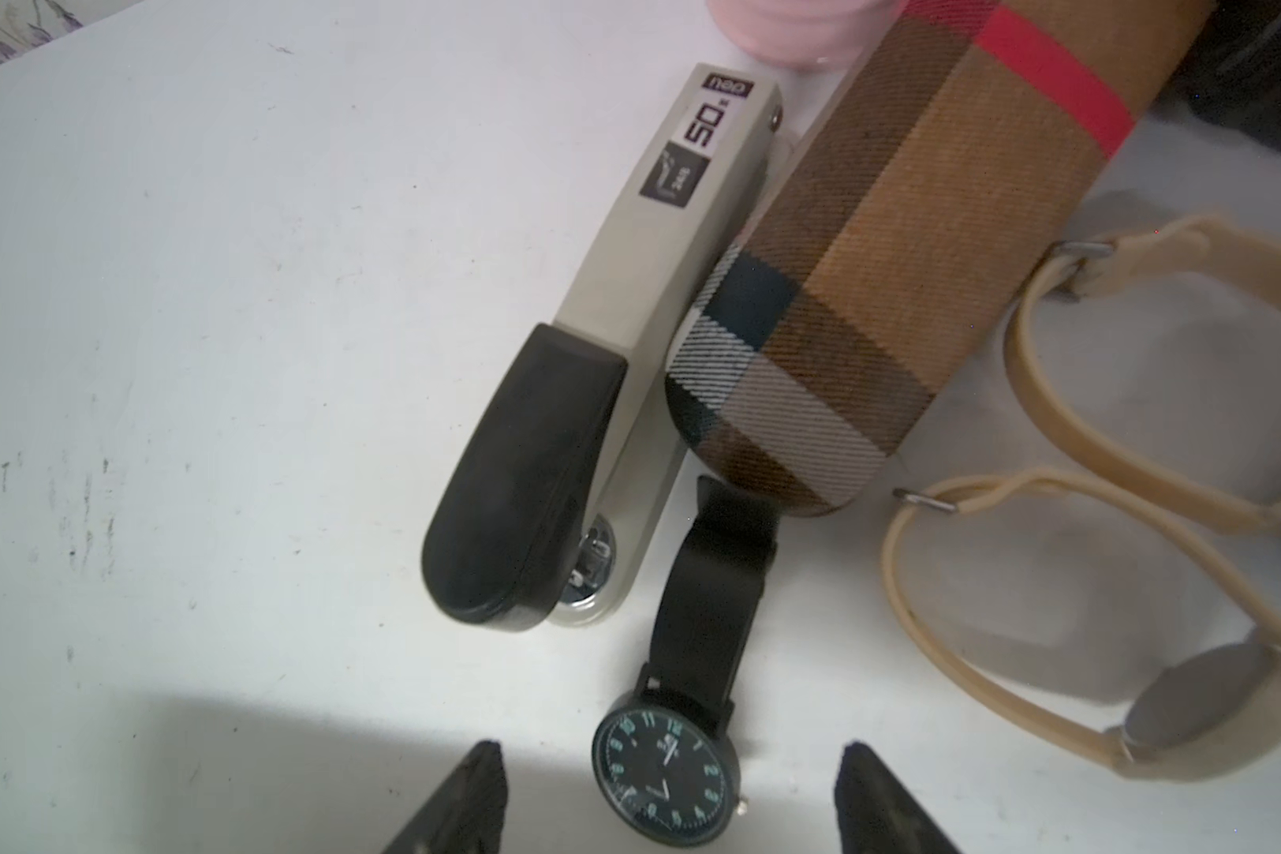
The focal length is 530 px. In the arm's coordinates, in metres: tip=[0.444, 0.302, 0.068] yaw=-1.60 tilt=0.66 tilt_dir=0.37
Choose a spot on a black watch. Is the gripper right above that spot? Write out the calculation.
Black watch: pixel (667, 779)
Going straight down, the gripper lands at: (712, 709)
Gap right in the picture ≈ -0.013 m
Gap up in the picture ≈ -0.019 m
Picture right, in the arm's axes = (cos(yaw), sin(yaw)) = (cos(-1.60), sin(-1.60)) = (-0.029, -1.000)
Picture up, in the arm's axes = (-sin(yaw), cos(yaw)) = (1.000, -0.029)
Move = gap right * picture right + gap up * picture up = -0.013 * (-0.029, -1.000) + (-0.019) * (1.000, -0.029) = (-0.019, 0.014) m
New position = tip + move = (0.444, 0.302) + (-0.019, 0.014) = (0.425, 0.316) m
Distance to move = sqrt((-0.019)^2 + 0.014^2) = 0.024 m
Lined up (within 0.02 m)? 0.024 >= 0.02, so no
